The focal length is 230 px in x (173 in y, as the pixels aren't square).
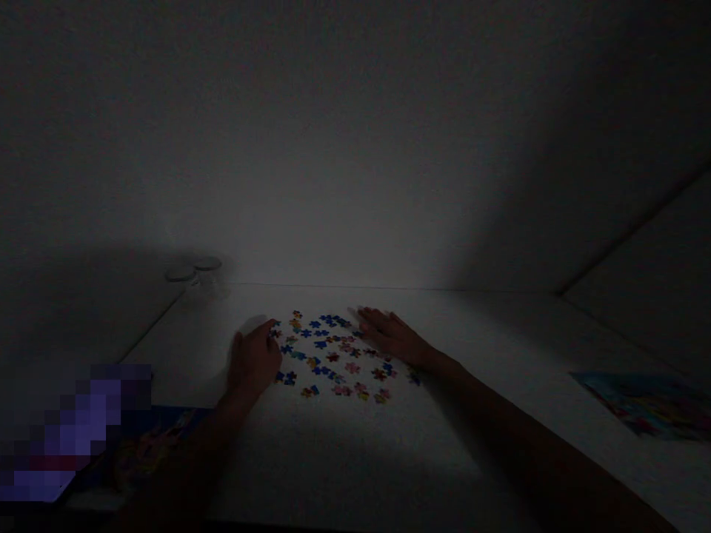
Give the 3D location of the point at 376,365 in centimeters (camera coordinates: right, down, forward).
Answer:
(3.0, 21.7, 40.2)

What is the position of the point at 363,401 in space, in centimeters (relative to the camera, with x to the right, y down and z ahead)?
(0.9, 25.5, 34.1)

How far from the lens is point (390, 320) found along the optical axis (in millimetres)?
474

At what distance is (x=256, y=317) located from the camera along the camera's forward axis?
0.449 m

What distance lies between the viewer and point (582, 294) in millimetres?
630

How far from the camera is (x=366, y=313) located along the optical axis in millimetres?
499

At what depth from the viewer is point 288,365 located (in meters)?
0.366

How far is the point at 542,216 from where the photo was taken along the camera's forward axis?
59.1cm

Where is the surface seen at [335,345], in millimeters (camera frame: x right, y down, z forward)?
(-38, 190, 421)

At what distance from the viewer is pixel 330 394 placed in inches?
13.32

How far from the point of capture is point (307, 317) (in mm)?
477

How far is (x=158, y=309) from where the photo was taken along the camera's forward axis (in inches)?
14.87
